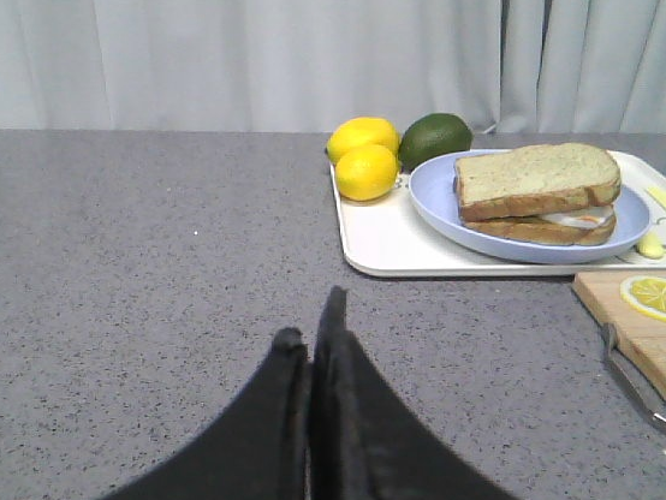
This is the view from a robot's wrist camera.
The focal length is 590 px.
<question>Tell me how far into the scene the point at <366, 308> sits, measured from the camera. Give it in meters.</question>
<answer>About 0.470 m</answer>
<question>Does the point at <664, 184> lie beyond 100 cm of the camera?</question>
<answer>No</answer>
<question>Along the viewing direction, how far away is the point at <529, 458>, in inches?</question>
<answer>About 13.7 in</answer>
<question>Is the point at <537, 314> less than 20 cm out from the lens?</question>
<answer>No</answer>
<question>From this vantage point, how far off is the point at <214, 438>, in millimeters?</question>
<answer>About 78 mm</answer>
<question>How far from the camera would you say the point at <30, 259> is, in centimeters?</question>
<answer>About 51.5 cm</answer>
